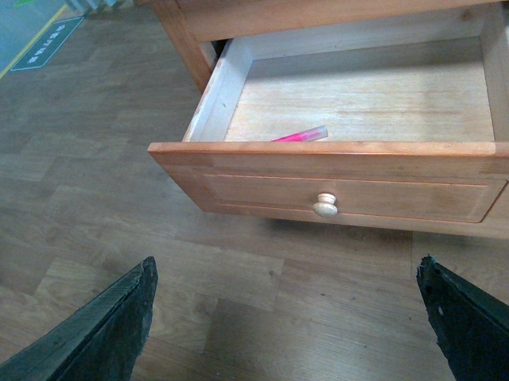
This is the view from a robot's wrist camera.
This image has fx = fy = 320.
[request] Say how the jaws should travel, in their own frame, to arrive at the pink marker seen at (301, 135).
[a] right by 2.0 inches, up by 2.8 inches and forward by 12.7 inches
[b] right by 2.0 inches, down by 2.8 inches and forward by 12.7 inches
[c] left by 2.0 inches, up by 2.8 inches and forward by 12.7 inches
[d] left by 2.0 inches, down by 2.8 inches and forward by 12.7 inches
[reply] b
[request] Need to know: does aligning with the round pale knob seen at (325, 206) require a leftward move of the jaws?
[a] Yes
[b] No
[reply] b
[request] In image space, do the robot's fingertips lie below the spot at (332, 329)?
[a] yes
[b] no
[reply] b
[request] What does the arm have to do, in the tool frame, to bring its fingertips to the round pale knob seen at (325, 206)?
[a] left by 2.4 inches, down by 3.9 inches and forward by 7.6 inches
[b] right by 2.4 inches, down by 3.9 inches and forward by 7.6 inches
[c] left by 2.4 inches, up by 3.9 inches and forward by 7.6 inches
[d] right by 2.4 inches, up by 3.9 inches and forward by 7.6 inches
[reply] b
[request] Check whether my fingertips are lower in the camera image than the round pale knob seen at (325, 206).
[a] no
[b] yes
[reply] b
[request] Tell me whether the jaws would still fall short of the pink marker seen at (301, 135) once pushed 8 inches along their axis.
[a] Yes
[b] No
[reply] a
